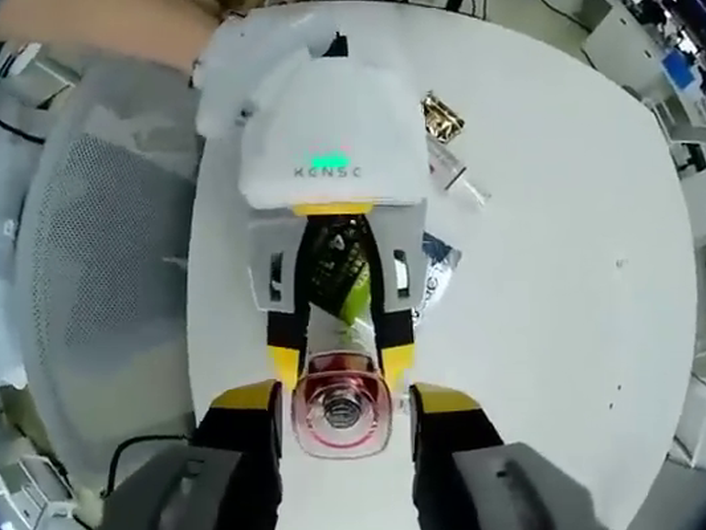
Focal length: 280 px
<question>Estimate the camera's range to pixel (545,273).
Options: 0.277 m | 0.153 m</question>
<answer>0.277 m</answer>
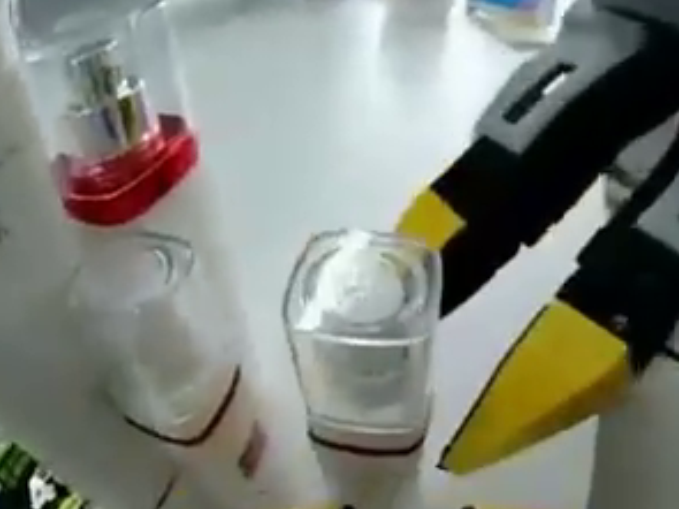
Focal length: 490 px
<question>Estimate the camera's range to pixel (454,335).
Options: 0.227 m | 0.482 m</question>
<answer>0.227 m</answer>
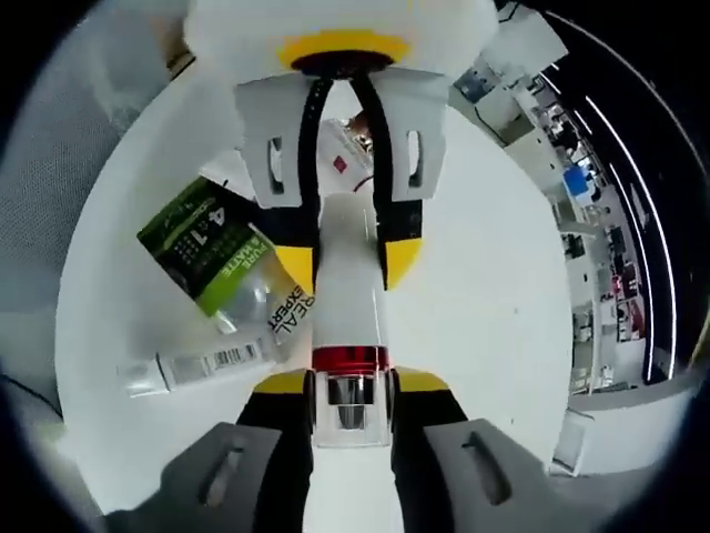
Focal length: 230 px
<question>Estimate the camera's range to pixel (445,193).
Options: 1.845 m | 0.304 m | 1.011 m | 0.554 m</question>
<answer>0.304 m</answer>
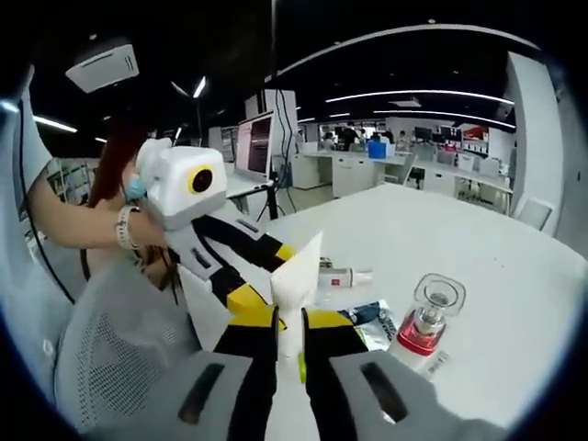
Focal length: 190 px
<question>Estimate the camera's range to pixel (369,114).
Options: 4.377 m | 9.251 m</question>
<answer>4.377 m</answer>
